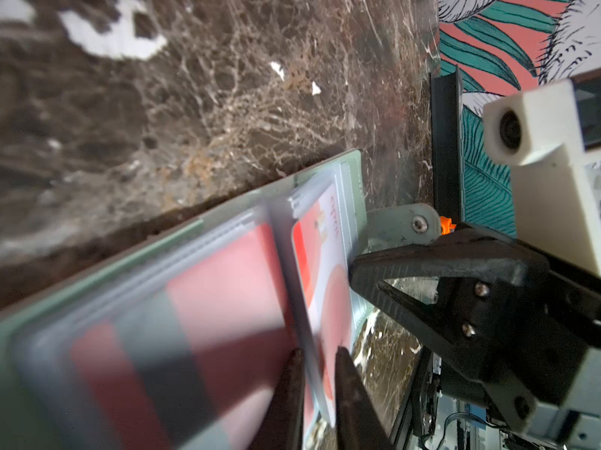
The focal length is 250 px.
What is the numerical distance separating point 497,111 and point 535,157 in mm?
30

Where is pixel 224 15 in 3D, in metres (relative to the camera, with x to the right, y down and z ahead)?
(-0.025, -0.065, 0.084)

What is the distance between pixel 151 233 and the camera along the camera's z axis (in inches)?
2.67

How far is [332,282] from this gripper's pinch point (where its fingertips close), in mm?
33

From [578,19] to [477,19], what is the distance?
0.159m

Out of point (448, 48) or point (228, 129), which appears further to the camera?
point (448, 48)

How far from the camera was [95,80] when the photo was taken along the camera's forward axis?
0.058 meters

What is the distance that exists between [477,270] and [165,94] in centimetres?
14.0

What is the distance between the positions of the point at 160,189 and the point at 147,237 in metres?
0.012

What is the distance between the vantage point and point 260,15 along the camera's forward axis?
9.6 centimetres

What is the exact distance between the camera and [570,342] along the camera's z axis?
0.094 meters

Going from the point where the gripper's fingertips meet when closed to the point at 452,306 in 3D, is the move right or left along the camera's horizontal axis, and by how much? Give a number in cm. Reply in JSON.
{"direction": "right", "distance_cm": 8.1}

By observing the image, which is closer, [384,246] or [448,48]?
[384,246]

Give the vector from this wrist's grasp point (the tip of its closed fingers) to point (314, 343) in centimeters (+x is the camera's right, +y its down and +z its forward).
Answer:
(0.0, -0.5, 0.4)

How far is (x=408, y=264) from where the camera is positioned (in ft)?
0.424

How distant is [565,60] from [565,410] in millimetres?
604

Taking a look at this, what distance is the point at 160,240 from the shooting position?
63 millimetres

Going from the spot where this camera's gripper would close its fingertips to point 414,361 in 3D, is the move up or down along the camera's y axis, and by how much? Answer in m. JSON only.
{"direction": "down", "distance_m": 0.102}

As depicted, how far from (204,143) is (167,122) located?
0.011 m

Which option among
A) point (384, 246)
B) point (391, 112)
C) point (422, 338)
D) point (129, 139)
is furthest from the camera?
point (391, 112)

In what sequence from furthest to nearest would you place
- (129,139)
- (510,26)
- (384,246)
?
(510,26), (384,246), (129,139)

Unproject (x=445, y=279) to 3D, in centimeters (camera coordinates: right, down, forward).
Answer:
(8.8, 3.1, 14.9)

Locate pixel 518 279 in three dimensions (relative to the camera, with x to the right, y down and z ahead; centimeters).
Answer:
(10.0, 2.3, 10.9)

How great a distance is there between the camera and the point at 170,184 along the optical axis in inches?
2.81

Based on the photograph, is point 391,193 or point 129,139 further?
point 391,193

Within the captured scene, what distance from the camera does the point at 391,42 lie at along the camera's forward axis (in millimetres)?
225

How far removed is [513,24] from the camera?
45.0 cm
